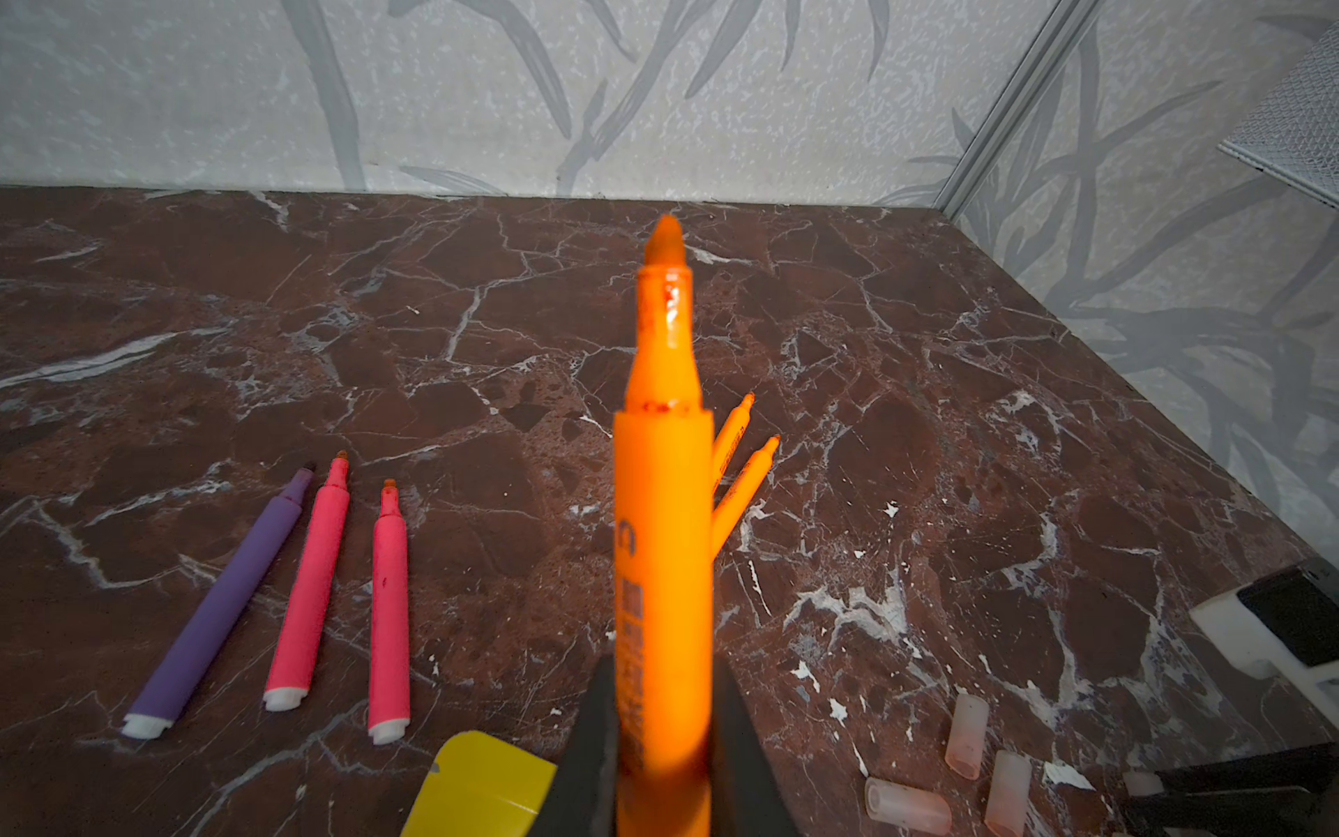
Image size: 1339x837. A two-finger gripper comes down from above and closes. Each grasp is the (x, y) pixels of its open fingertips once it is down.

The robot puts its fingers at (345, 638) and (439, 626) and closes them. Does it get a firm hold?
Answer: Yes

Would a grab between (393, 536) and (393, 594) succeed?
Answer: No

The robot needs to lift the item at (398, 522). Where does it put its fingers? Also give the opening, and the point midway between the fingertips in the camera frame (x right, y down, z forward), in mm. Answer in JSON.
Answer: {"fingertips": [[351, 607], [433, 587]], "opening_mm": 37, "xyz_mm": [-138, 85, 236]}

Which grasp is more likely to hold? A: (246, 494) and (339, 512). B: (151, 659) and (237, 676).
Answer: B

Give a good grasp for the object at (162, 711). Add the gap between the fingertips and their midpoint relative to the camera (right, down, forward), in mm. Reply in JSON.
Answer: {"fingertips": [[157, 635], [269, 638]], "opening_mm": 44, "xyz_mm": [-204, 93, 211]}

